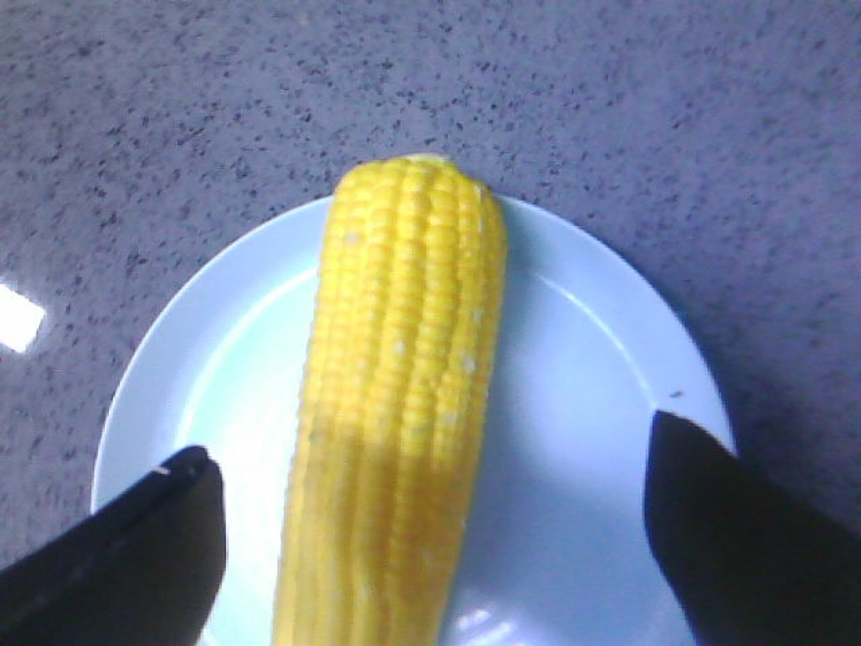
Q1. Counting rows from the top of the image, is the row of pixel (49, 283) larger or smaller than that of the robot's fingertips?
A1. The row number is smaller for pixel (49, 283).

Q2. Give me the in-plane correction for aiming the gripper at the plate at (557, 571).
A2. Translate 0.034 m right and 0.066 m down.

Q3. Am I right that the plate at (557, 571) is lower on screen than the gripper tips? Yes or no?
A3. Yes.

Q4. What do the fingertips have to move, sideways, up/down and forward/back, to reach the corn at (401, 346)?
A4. The fingertips need to go 0.009 m left, 0.005 m up and 0.050 m forward.

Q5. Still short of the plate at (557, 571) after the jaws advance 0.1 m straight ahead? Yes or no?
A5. no

